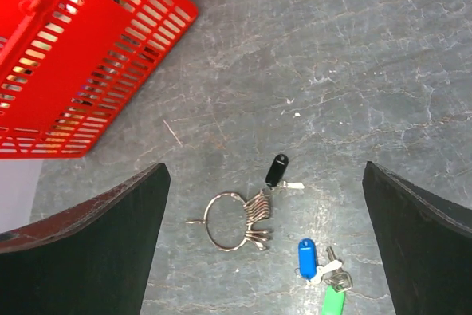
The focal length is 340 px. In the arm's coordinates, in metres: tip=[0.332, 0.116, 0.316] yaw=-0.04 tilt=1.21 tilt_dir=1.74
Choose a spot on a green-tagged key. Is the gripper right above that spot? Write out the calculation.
Green-tagged key: at (333, 303)
Spot straight below the gripper: (386, 205)
Error right in the image ≈ -0.072 m
Error up in the image ≈ -0.113 m
Image right, in the arm's axes = (cos(yaw), sin(yaw)) = (cos(-0.04), sin(-0.04)) = (0.999, -0.040)
Image up, in the arm's axes = (-sin(yaw), cos(yaw)) = (0.040, 0.999)
Move = error right × image right + error up × image up = -0.072 × (0.999, -0.040) + (-0.113) × (0.040, 0.999) = (-0.076, -0.110) m
Target = tip + move = (0.332, 0.116) + (-0.076, -0.110) = (0.256, 0.006) m
Distance to move = √((-0.076)² + (-0.110)²) = 0.134 m
Lined up (within 0.02 m)? 0.134 ≥ 0.02, so no
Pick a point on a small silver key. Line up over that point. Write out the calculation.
Small silver key: at (340, 281)
Spot straight below the gripper: (386, 205)
Error right in the image ≈ -0.063 m
Error up in the image ≈ -0.088 m
Image right, in the arm's axes = (cos(yaw), sin(yaw)) = (cos(-0.04), sin(-0.04)) = (0.999, -0.040)
Image up, in the arm's axes = (-sin(yaw), cos(yaw)) = (0.040, 0.999)
Move = error right × image right + error up × image up = -0.063 × (0.999, -0.040) + (-0.088) × (0.040, 0.999) = (-0.066, -0.085) m
Target = tip + move = (0.332, 0.116) + (-0.066, -0.085) = (0.266, 0.031) m
Distance to move = √((-0.066)² + (-0.085)²) = 0.108 m
Lined up before moving (within 0.02 m)? 0.108 ≥ 0.02, so no
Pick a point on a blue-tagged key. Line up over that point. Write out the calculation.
Blue-tagged key: at (307, 247)
Spot straight below the gripper: (386, 205)
Error right in the image ≈ -0.102 m
Error up in the image ≈ -0.050 m
Image right, in the arm's axes = (cos(yaw), sin(yaw)) = (cos(-0.04), sin(-0.04)) = (0.999, -0.040)
Image up, in the arm's axes = (-sin(yaw), cos(yaw)) = (0.040, 0.999)
Move = error right × image right + error up × image up = -0.102 × (0.999, -0.040) + (-0.050) × (0.040, 0.999) = (-0.104, -0.046) m
Target = tip + move = (0.332, 0.116) + (-0.104, -0.046) = (0.228, 0.070) m
Distance to move = √((-0.104)² + (-0.046)²) = 0.114 m
Lined up before moving (within 0.02 m)? 0.114 ≥ 0.02, so no
